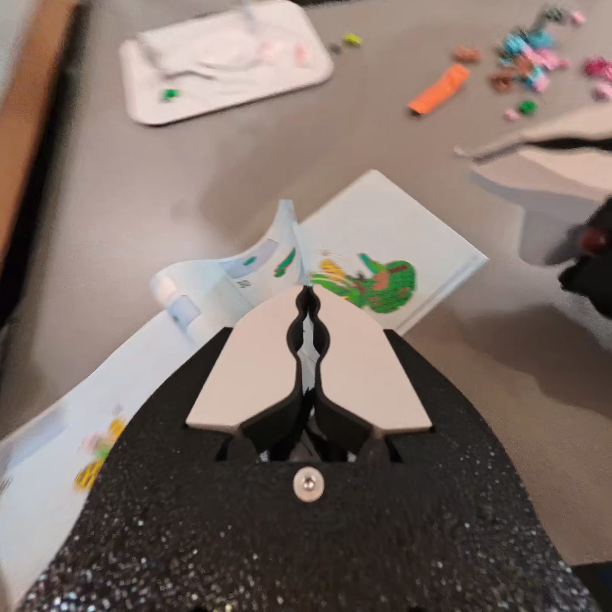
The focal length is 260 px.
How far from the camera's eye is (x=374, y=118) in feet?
0.865

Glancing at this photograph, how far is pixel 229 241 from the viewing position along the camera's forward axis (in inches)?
8.86

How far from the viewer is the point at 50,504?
6.52 inches

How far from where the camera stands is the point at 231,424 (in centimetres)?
6.4

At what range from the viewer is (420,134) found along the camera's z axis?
0.832 ft

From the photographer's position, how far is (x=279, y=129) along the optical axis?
266 mm

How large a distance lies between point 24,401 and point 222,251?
0.181m

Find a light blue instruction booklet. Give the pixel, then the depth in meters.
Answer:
(390, 225), 0.222 meters

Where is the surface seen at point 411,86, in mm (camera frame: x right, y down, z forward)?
(114, -236, 276)

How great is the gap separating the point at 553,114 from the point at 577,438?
296 millimetres

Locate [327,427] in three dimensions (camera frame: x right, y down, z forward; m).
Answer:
(0.006, 0.035, 0.074)

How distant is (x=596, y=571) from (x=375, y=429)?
9.43 inches

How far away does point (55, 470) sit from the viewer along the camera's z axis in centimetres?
17.2

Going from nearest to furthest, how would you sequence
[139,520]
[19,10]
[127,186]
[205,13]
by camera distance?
[139,520] < [127,186] < [19,10] < [205,13]

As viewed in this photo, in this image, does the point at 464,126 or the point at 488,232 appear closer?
the point at 488,232

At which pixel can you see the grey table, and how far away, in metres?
(265, 159), 0.254 metres

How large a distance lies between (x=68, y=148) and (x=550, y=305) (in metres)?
0.472

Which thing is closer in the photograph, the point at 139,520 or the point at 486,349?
the point at 139,520

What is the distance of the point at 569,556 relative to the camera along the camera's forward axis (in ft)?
0.477
